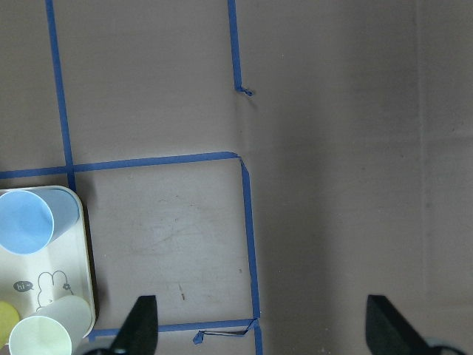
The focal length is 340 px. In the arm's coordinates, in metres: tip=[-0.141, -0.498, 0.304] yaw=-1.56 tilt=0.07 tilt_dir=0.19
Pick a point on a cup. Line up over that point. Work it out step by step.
Cup: at (35, 216)
Where the gripper would land: (252, 209)
Error right in the picture ≈ -0.296 m
Error up in the picture ≈ -0.002 m
Picture right, in the arm's axes = (cos(yaw), sin(yaw)) = (cos(-1.56), sin(-1.56)) = (0.011, -1.000)
Picture up, in the arm's axes = (-sin(yaw), cos(yaw)) = (1.000, 0.011)
Move = error right * picture right + error up * picture up = -0.296 * (0.011, -1.000) + (-0.002) * (1.000, 0.011) = (-0.005, 0.296) m
New position = tip + move = (-0.141, -0.498) + (-0.005, 0.296) = (-0.146, -0.202) m
Distance to move = sqrt((-0.005)^2 + 0.296^2) = 0.296 m
Lined up before the move (within 0.02 m)? 0.296 >= 0.02, so no
